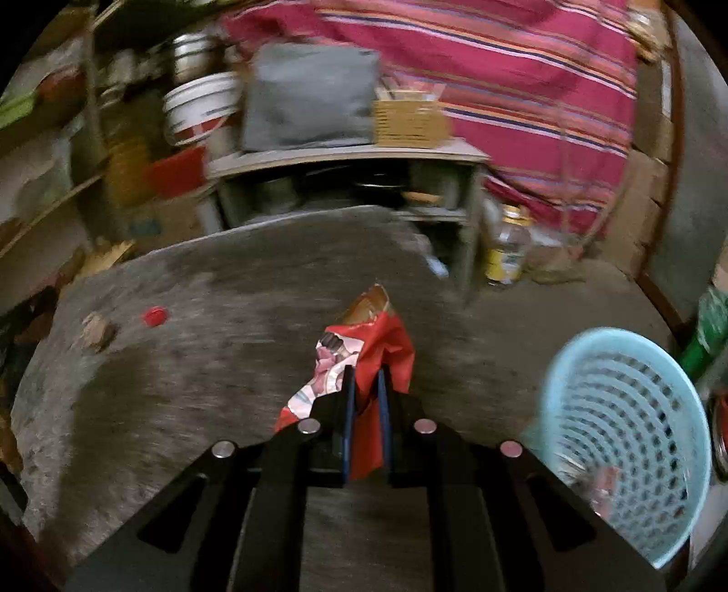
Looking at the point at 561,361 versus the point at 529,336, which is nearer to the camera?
the point at 561,361

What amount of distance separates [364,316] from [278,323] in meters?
0.149

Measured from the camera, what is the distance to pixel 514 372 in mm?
774

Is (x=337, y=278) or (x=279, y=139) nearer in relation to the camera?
(x=337, y=278)

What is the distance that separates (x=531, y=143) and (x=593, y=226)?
58.2cm

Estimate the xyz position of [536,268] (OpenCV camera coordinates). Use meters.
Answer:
(0.783, -0.140, 1.105)

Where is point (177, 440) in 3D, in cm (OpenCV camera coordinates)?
(-15.2, 11.4, 16.7)

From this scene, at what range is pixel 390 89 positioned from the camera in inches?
24.20

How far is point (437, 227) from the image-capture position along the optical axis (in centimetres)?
94.3

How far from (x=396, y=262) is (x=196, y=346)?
24.0 cm

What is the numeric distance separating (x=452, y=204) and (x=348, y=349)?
0.744m

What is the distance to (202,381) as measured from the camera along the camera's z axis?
0.699 feet

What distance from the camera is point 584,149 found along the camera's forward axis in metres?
0.851

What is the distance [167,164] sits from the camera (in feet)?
1.976

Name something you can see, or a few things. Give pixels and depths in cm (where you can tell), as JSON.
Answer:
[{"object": "small red bottle cap", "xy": [154, 316], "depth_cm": 27.2}, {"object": "brownish crumpled scrap", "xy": [96, 333]}, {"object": "blue basket", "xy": [627, 437]}, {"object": "red wrapper", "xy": [364, 359], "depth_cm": 11.5}]

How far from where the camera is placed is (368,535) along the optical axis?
4.76 inches

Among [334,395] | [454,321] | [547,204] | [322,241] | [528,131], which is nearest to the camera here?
[334,395]

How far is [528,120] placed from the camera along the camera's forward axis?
0.832m
